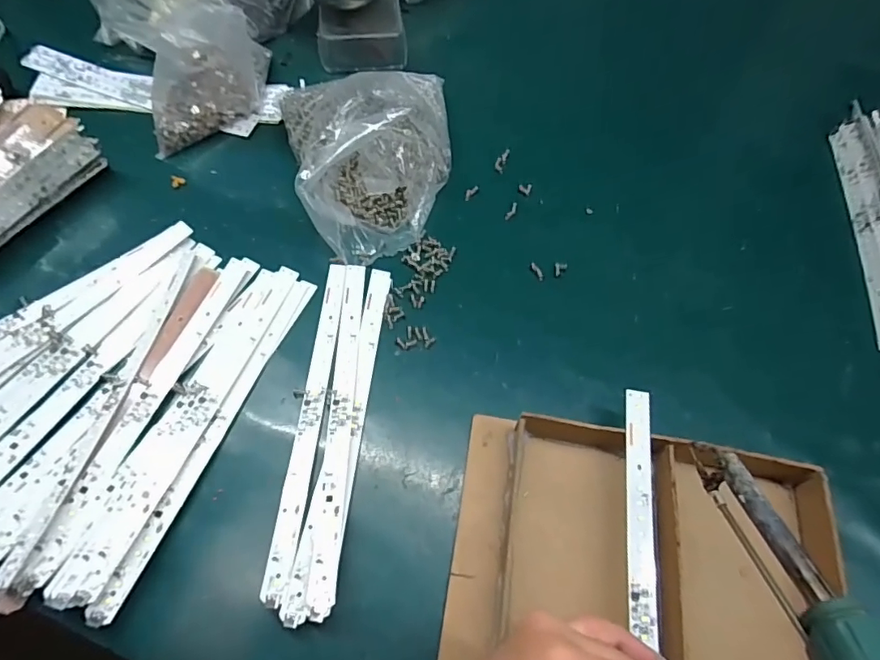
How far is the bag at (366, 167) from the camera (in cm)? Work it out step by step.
Edge pixels: (366, 72), (366, 265)
Actual size ≈ 19.4 cm
Size in pixels = 265 − 72 = 193 px
Focal length ≈ 490 px
Depth = focal length × actual size ÷ size in pixels = 490 × 19.4 ÷ 193 = 49.3 cm
